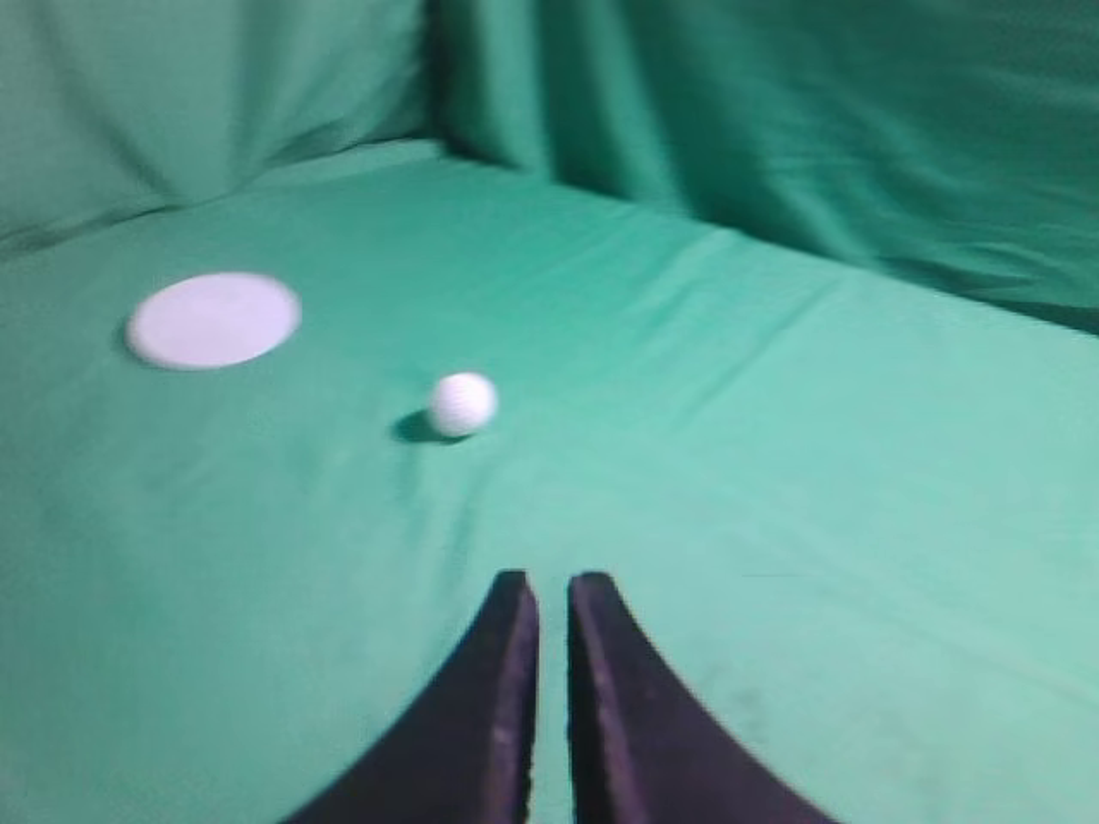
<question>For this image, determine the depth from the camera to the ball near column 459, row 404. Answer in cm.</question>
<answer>53.6 centimeters</answer>
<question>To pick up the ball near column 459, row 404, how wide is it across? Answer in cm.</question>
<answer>4.4 centimeters</answer>
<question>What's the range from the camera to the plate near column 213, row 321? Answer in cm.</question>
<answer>67.4 centimeters</answer>
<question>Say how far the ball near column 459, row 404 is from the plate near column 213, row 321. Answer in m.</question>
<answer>0.259 meters</answer>
